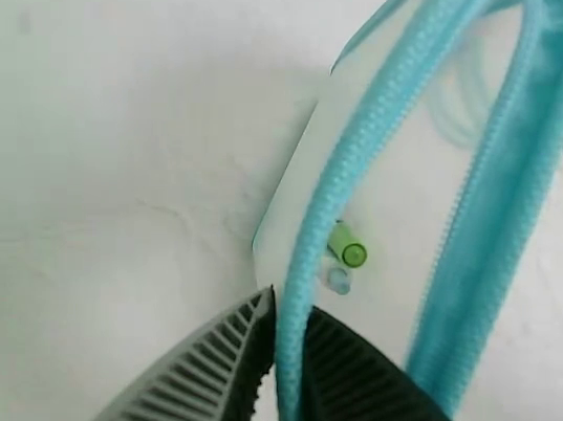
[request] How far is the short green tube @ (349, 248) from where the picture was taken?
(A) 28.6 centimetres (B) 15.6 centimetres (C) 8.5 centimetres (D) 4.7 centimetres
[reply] A
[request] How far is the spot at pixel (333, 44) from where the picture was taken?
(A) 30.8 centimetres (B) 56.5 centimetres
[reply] A
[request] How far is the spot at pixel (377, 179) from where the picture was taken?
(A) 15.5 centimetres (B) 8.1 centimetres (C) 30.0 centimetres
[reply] C
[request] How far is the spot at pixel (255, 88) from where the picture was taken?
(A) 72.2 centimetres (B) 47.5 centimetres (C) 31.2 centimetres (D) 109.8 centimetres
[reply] C
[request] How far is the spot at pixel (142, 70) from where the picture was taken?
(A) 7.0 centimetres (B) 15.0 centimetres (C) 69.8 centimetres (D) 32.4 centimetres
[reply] D
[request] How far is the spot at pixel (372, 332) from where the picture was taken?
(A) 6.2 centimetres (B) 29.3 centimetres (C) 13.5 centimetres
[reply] B
